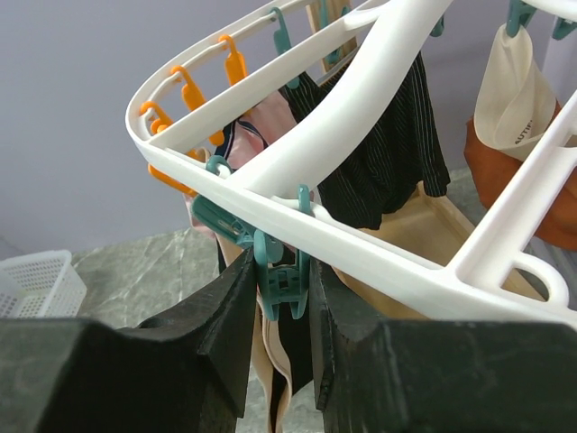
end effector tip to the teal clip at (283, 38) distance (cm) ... 25.6
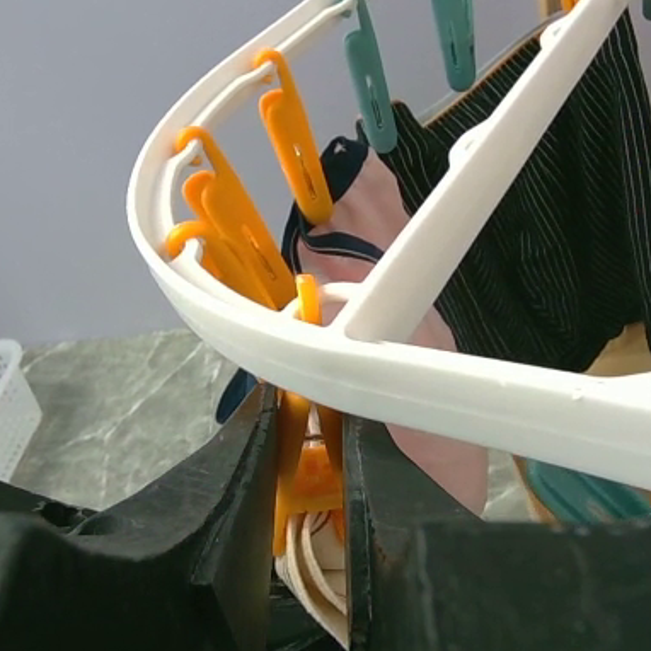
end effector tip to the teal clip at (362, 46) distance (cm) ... 18.9
